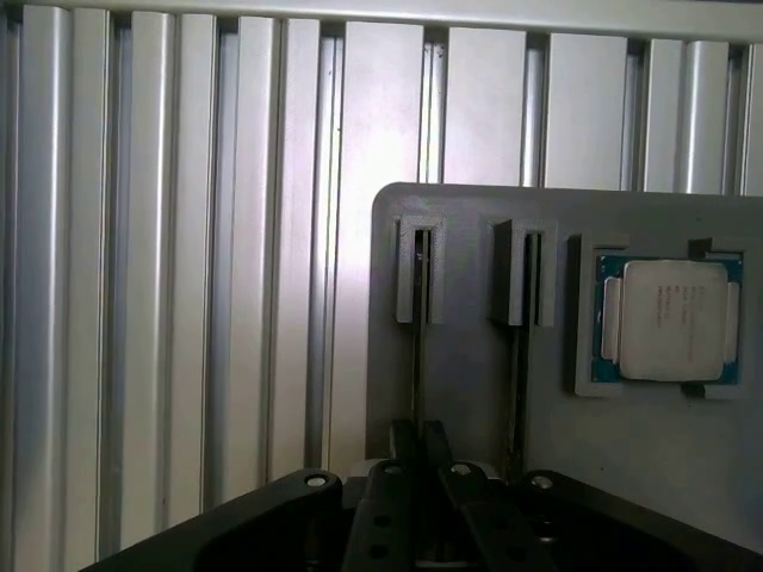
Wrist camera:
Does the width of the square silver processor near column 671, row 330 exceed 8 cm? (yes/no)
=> no
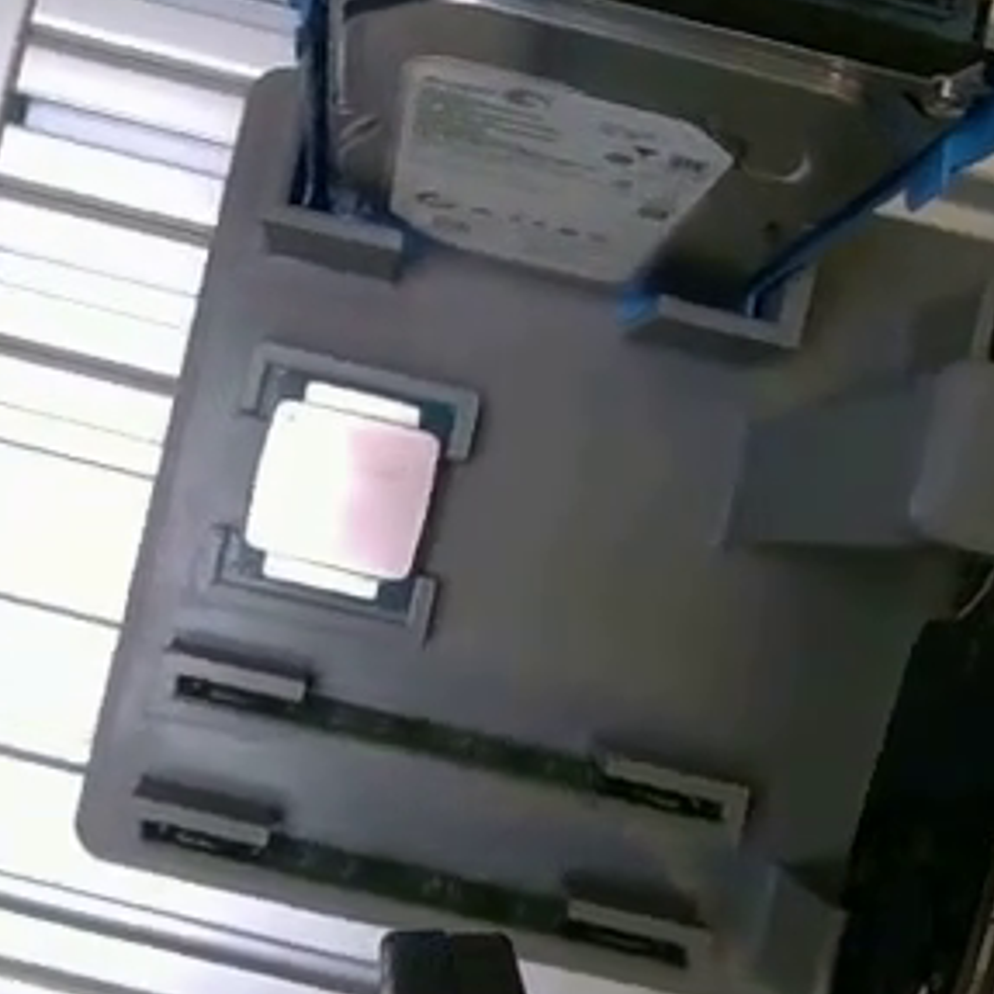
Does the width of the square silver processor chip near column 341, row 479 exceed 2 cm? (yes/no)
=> yes
